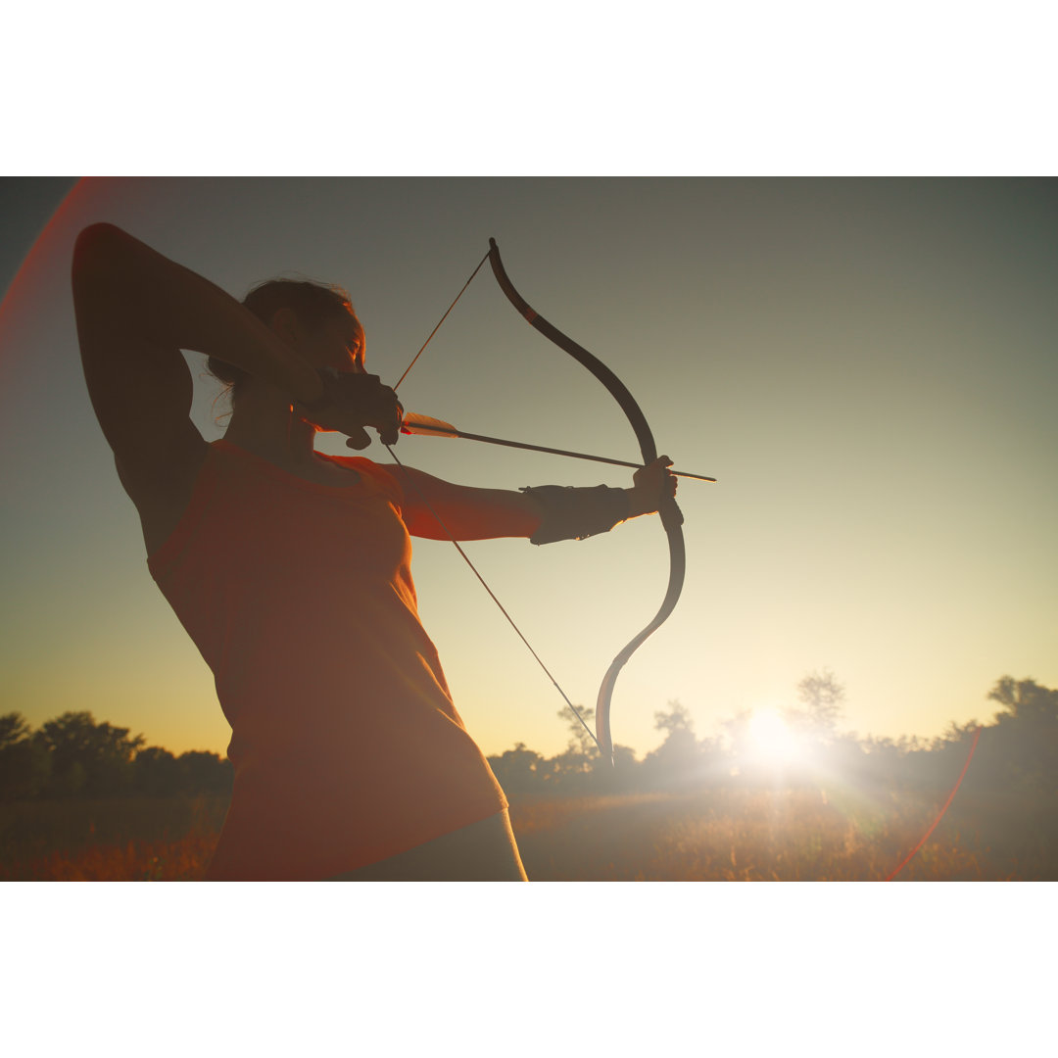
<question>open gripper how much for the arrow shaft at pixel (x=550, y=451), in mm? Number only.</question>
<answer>8</answer>
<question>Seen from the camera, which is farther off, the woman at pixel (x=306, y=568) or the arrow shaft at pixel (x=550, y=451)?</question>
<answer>arrow shaft</answer>
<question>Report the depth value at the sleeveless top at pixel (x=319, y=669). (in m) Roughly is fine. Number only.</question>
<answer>0.89</answer>
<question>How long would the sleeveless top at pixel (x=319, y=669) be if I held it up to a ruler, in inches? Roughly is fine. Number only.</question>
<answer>21</answer>
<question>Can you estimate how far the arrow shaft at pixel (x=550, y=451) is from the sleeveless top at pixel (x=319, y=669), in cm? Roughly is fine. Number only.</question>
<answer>70</answer>
